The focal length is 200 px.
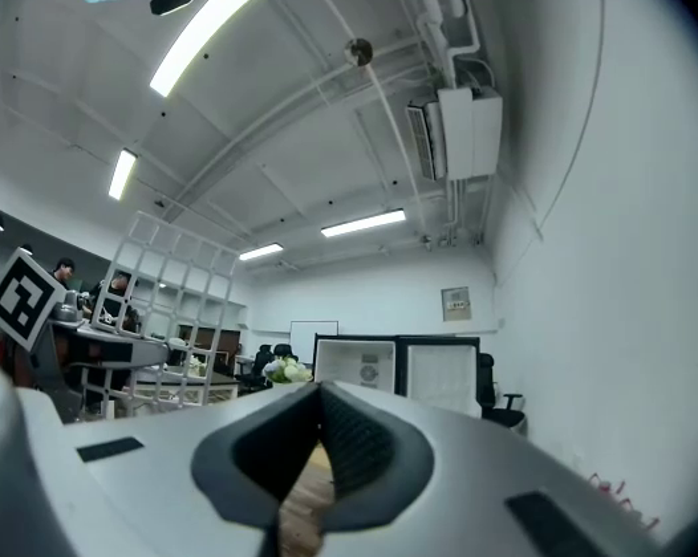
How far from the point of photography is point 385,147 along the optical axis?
2245mm

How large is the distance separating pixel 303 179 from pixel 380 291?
234.7cm

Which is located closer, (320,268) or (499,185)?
(499,185)

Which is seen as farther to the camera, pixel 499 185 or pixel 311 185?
pixel 311 185

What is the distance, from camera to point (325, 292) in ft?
13.82

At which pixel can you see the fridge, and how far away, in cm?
(364,368), 97.9 cm

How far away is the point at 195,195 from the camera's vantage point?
8.601ft

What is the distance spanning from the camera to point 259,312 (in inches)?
188.20

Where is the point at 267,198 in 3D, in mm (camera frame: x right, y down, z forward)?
(-1328, -1349, 3022)

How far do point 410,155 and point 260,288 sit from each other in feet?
15.03

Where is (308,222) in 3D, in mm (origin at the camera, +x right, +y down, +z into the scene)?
(-686, -981, 3343)

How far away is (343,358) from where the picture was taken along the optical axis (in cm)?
104.8

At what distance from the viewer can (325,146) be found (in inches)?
88.13

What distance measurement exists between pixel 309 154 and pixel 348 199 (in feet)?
3.17

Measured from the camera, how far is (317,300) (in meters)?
4.23

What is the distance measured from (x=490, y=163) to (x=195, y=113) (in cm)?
332.2

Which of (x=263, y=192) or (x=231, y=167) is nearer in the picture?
(x=231, y=167)

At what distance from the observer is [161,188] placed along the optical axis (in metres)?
2.50
